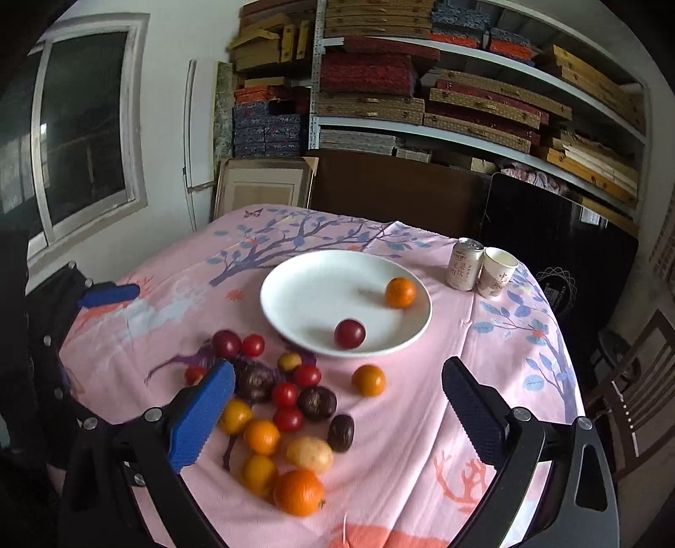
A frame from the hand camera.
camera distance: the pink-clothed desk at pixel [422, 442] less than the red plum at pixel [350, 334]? Yes
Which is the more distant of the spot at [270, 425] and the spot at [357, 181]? The spot at [357, 181]
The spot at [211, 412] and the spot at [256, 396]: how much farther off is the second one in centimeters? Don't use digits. Seventeen centimetres
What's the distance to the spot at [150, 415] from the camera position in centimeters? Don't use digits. Six centimetres
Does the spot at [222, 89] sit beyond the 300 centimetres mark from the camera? No
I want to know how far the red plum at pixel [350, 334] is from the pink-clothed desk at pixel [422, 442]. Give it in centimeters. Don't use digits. Fifteen centimetres
